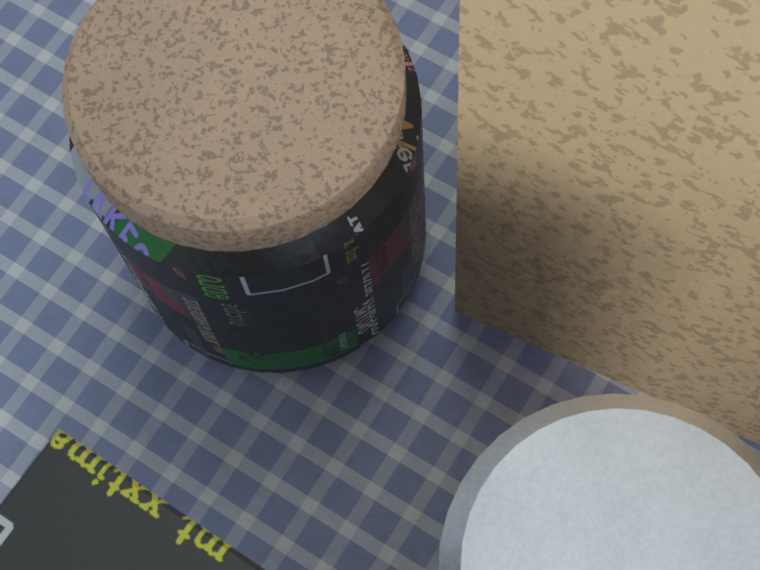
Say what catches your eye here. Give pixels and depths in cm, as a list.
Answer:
- jar [254,169]: 28.2 cm

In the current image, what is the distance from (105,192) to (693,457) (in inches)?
5.53

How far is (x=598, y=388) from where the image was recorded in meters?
0.362

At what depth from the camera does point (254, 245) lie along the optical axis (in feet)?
0.942

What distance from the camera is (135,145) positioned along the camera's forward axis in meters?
0.285

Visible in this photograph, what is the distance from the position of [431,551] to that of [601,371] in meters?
0.069

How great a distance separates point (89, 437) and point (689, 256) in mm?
180

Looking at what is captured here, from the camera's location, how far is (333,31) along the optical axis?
294 mm

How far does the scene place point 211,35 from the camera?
0.295 metres

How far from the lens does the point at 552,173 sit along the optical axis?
10.56 inches

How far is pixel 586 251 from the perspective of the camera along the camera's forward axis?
29.5cm

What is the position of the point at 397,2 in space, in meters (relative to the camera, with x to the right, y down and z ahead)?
(0.005, -0.090, 0.411)

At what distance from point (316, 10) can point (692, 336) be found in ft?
0.386

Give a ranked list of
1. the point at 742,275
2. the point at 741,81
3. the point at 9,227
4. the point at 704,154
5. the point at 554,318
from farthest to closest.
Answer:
the point at 9,227 > the point at 554,318 > the point at 742,275 > the point at 704,154 > the point at 741,81

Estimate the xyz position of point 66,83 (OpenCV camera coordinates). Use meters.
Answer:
(-0.071, -0.046, 0.293)

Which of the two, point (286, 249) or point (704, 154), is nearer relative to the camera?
point (704, 154)

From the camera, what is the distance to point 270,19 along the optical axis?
296 mm

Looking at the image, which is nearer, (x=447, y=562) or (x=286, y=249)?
(x=447, y=562)
